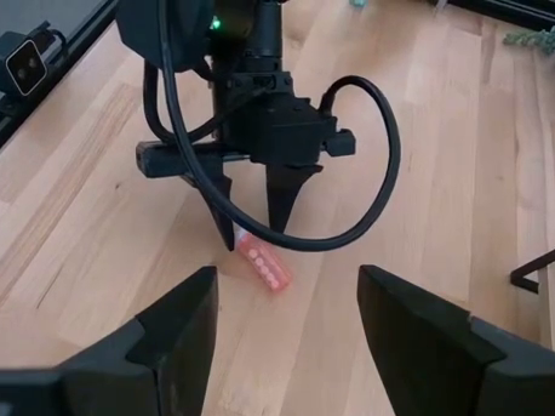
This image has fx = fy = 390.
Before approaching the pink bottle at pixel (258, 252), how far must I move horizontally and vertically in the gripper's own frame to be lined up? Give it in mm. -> 3 millimeters left, then 103 millimeters down
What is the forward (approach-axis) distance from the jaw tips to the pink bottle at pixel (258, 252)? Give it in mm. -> about 229 millimeters
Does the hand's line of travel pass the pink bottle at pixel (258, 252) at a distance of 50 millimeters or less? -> nope
